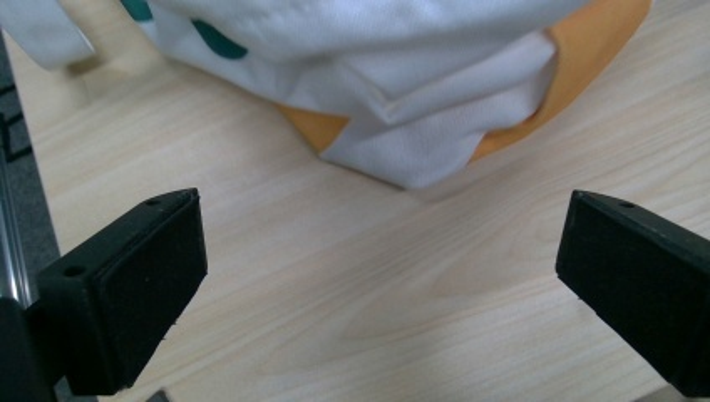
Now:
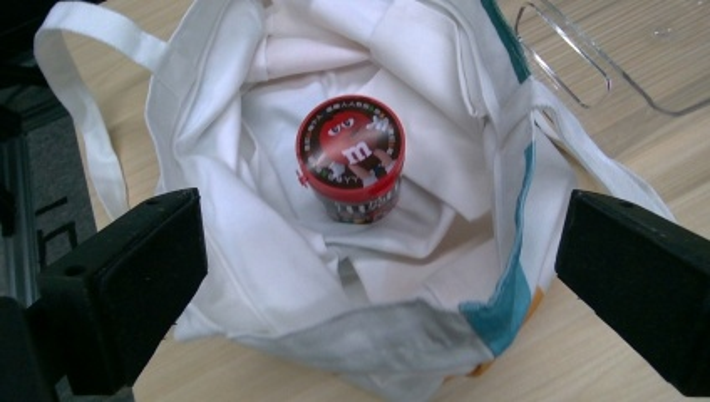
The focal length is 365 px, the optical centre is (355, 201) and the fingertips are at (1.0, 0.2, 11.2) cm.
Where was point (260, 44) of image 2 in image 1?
out of view
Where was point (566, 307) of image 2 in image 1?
[656, 73]
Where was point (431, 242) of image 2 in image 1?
out of view
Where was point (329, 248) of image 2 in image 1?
out of view
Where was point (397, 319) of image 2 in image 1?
out of view
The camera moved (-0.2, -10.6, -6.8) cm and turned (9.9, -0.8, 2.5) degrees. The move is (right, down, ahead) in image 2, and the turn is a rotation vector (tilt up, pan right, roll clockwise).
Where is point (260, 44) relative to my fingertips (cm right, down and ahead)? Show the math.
In image 1: out of view, so can't triangulate
Depth by eye ~ 30.0 cm
Right of the camera = (x - centre x) * depth / focal length = (260 - 355) * 30.0 / 365 = -7.8 cm
Down from the camera = (y - centre y) * depth / focal length = (44 - 201) * 30.0 / 365 = -12.9 cm
From the fingertips = (right, down, depth) - fingertips = (-7.8, -12.9, 30.0) - (1.0, 0.2, 11.2) = (-8.8, -13.1, 18.8) cm
Between the fingers? no
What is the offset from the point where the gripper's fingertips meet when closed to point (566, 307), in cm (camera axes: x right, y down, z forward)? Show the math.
In image 1: (656, 73)
Lens distortion: small
Without the rotation = (656, 73) rotated by (-9.9, 0.8, -2.5) degrees = (646, 127)
Shift in y = 127 - 307 = -180 px
Pixels from centre = 127 - 201 = -74 px
Depth = (focal length * move down - pixels from centre * move ahead) / shift = (365 * (-10.6) - (-74) * (-6.8)) / (-180) = (-3869 - 503.2) / (-180) = -4372.2 / (-180) = 24.3 cm
Right of the camera ~ 14.2 cm
Down from the camera ~ 7.1 cm
From the fingertips = (right, down, depth) - fingertips = (14.2, 7.1, 24.3) - (1.0, 0.2, 11.2) = (13.2, 6.9, 13.1) cm
Between the fingers? no
